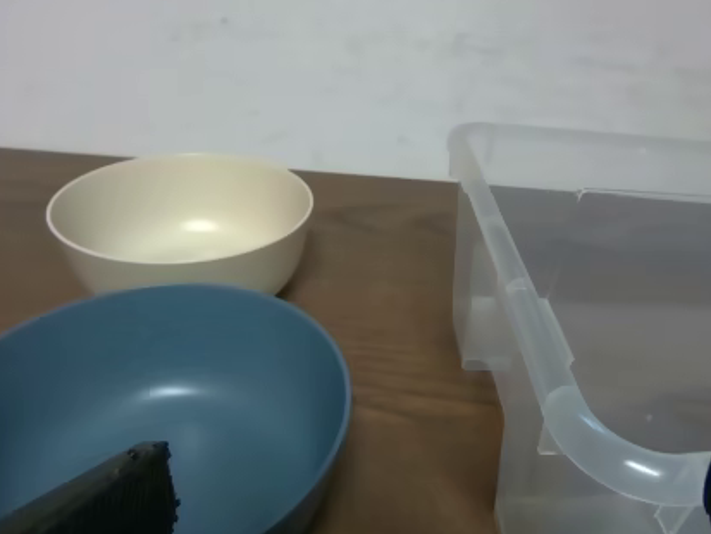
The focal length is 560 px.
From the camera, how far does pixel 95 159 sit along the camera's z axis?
0.60m

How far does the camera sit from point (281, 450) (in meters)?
0.28

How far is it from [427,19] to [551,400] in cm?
44.7

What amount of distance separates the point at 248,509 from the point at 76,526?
201 mm

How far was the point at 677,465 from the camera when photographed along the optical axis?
0.433 ft

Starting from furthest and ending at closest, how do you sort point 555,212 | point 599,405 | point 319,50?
point 319,50 → point 555,212 → point 599,405

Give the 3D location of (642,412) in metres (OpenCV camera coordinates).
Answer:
(0.174, 0.088, 0.318)

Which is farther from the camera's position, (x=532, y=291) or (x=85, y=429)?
(x=85, y=429)

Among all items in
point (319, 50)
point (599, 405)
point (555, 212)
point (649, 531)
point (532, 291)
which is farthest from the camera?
point (319, 50)

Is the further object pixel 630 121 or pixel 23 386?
pixel 630 121

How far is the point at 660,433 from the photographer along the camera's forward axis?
304 millimetres

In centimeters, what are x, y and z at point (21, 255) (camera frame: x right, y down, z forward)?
(-24.4, -0.8, 44.5)

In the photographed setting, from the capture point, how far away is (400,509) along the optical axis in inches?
10.48

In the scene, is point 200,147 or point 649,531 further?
point 200,147

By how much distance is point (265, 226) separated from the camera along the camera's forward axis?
44.1 centimetres

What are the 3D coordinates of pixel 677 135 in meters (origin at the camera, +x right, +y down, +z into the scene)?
(0.333, -0.137, 0.541)

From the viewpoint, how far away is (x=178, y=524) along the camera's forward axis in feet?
0.84

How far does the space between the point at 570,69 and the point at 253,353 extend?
0.41 m

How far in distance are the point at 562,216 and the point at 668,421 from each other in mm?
148

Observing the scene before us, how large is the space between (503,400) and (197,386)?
167 mm

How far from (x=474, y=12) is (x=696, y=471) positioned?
0.47 meters

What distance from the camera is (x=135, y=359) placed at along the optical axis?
1.000ft

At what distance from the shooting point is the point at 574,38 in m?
0.50
